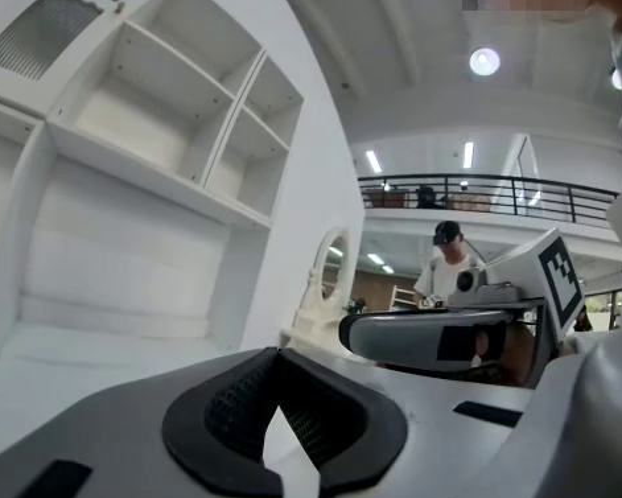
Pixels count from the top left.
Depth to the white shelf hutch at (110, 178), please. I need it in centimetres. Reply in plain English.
From the lens, the white shelf hutch at (110, 178) is about 41 centimetres away.
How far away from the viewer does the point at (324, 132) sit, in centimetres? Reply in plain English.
The distance from the camera to the point at (324, 132) is 143 centimetres.
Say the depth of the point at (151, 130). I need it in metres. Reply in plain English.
The point at (151, 130) appears at a camera distance of 0.48 metres.
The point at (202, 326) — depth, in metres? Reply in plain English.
The point at (202, 326) has a depth from the camera of 0.73 metres.
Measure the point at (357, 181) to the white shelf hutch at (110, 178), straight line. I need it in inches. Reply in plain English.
A string stretched from the point at (357, 181) to the white shelf hutch at (110, 178) would measure 83 inches.
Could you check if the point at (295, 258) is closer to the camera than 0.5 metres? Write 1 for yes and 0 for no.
0
